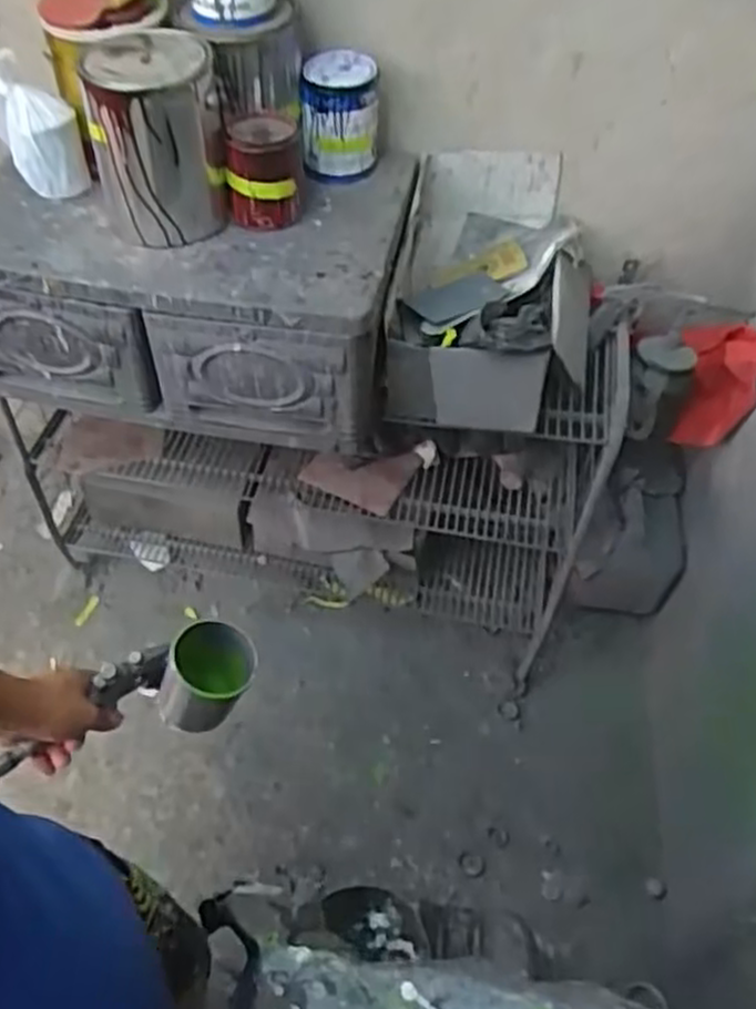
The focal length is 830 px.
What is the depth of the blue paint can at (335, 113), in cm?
114.3
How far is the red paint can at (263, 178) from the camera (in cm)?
107.7
